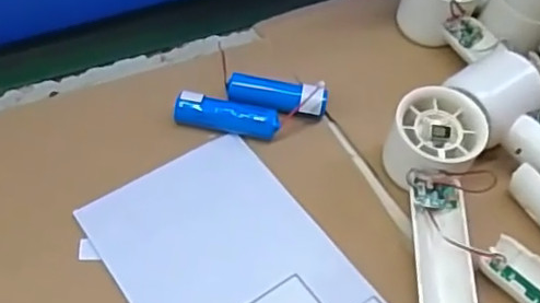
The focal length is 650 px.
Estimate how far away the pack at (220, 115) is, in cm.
46.0
